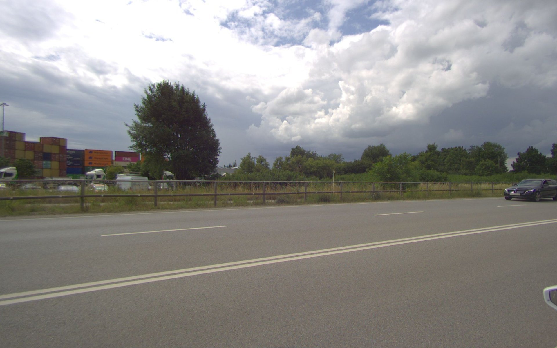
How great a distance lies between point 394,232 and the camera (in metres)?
7.51

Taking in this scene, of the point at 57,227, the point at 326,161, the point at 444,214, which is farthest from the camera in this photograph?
the point at 326,161

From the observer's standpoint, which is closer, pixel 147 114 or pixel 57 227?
pixel 57 227

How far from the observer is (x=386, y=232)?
7.60 m

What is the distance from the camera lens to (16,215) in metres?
9.03

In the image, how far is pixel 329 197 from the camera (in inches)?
656

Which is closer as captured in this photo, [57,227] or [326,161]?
[57,227]

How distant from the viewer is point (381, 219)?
9.77 metres

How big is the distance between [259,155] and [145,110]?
1545 cm

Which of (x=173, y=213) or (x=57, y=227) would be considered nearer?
(x=57, y=227)

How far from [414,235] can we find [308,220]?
3188mm

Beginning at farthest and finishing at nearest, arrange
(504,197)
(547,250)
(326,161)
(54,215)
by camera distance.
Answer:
(326,161)
(504,197)
(54,215)
(547,250)

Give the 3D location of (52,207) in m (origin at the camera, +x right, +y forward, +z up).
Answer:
(-9.02, 11.31, -1.20)

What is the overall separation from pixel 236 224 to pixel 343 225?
3126mm

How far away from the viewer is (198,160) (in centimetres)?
3460

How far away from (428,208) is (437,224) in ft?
14.9

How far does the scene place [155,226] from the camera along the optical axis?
26.0 feet

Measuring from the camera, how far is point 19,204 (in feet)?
37.8

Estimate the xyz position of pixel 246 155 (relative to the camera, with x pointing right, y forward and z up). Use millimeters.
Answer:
(-4786, 40418, 2746)

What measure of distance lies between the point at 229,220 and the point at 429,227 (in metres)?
5.90

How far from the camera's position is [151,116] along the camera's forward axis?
3121 cm

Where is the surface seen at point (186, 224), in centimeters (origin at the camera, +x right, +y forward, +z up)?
(-271, 826, -134)

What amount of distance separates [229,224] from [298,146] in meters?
50.9
